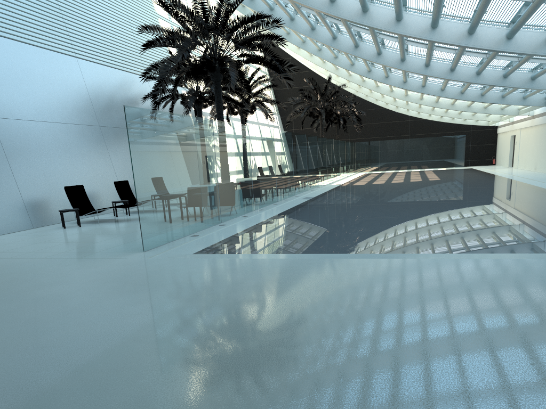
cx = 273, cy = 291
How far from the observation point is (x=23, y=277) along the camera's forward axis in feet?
24.2

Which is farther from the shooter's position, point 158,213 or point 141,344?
point 158,213

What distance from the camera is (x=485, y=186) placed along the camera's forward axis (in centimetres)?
1960

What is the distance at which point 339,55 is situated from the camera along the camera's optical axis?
24.2m

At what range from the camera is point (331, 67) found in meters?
30.1

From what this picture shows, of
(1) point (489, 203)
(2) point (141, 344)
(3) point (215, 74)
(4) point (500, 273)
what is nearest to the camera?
(2) point (141, 344)

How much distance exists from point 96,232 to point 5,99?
18.7 ft

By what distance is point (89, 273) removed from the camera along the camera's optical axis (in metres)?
7.37

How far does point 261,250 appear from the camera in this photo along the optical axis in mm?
8629

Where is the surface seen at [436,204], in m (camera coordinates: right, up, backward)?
(5.00, 2.63, -14.17)

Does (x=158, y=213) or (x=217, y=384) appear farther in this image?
(x=158, y=213)

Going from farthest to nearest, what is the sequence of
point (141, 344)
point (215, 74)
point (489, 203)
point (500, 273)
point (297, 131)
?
point (297, 131) → point (215, 74) → point (489, 203) → point (500, 273) → point (141, 344)

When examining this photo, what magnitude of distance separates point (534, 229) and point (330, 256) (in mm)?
4399

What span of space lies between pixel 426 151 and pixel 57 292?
3960cm

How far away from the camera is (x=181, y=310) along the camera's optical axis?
5.21 meters

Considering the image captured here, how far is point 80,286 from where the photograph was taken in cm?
658

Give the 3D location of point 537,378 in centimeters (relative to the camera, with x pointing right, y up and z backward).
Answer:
(183, -60, -321)

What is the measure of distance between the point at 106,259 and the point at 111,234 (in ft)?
11.3

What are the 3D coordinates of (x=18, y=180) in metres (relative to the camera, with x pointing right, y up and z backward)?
(-7.53, 3.28, -13.78)

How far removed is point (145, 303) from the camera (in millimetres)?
5539

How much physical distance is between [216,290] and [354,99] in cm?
4077

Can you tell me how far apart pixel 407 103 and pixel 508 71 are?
1837 centimetres

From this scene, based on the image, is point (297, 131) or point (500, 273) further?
point (297, 131)
